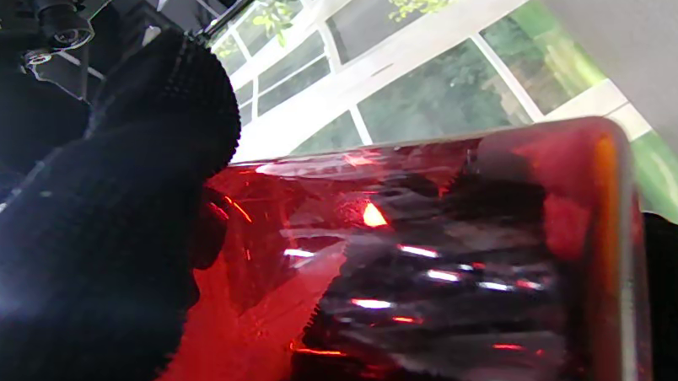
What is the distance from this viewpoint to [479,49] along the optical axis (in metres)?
0.642

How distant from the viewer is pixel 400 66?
72.2 centimetres

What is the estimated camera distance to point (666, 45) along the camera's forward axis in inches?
13.04

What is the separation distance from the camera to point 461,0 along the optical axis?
0.704 meters

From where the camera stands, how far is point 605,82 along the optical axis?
514 millimetres

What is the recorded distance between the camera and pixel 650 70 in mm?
382

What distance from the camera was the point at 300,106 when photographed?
2.704 ft

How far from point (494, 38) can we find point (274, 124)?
407 mm

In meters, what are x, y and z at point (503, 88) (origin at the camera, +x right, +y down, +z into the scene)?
(0.217, -0.133, 0.592)

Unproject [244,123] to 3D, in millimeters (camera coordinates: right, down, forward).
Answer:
(-179, -129, 902)

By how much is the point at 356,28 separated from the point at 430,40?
172 mm

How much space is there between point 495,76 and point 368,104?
0.203 metres

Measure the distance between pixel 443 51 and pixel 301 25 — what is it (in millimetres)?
356

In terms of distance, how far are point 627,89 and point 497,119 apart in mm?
152

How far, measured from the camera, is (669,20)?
0.308 meters

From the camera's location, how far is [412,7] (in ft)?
2.499

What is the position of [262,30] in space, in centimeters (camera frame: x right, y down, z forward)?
(-16.2, -34.4, 100.7)

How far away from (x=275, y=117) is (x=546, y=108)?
1.572 feet
